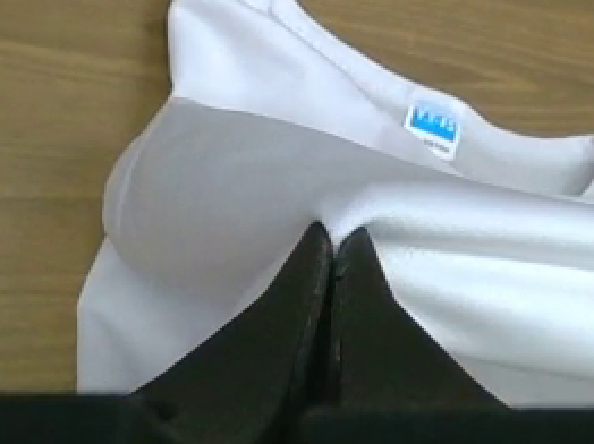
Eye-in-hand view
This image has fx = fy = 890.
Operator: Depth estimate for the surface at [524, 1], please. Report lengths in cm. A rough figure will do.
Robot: roughly 42cm
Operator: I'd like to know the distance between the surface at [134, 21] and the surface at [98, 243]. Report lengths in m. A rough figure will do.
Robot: roughly 0.09m
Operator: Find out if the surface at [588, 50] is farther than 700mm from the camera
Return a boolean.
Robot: false
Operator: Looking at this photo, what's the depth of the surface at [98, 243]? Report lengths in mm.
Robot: roughly 318mm
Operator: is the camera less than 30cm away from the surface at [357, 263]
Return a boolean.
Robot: true
